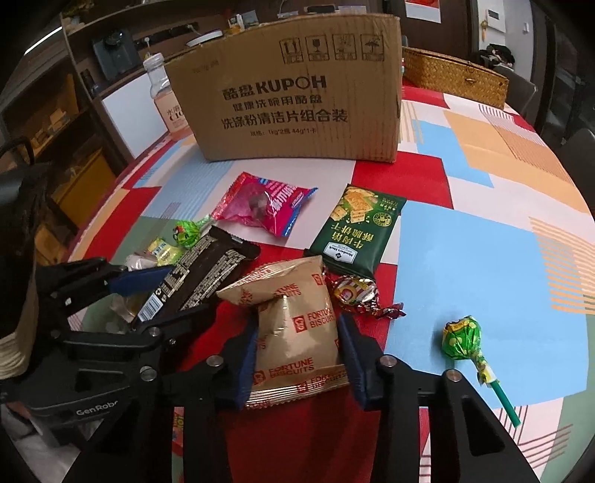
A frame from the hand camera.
The depth of the foil-wrapped candy at <353, 294> is 130 millimeters.
The snack bar at <200, 275> has a depth from the camera of 148 millimeters.
In the comparison between the spot at pixel <449, 384> and the cardboard box at <293, 93>, the closer to the camera is the spot at pixel <449, 384>.
The distance from the camera to the tan biscuit bag at <293, 326> is 99 millimeters.
The z-distance from the camera to the green cracker pack at <357, 227> is 156 millimeters.
The camera sees the spot at pixel <139, 109> at a depth of 679 millimeters.
